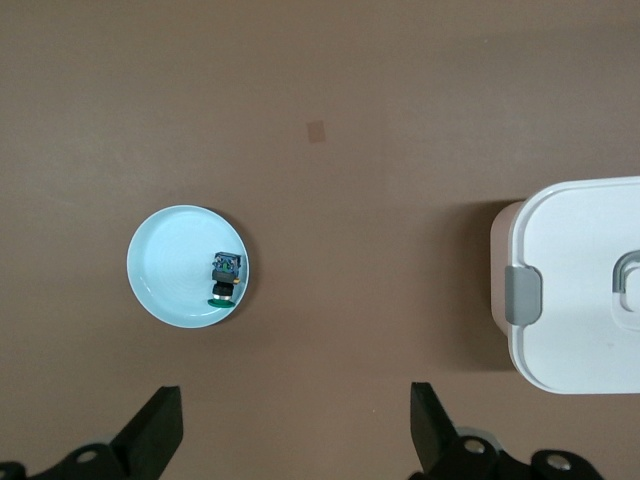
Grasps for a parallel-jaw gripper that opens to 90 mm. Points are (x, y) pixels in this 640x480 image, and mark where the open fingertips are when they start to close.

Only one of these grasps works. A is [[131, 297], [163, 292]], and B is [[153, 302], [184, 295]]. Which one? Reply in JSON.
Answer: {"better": "A", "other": "too_narrow"}

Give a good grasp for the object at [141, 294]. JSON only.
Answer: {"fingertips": [[208, 257], [259, 257]]}

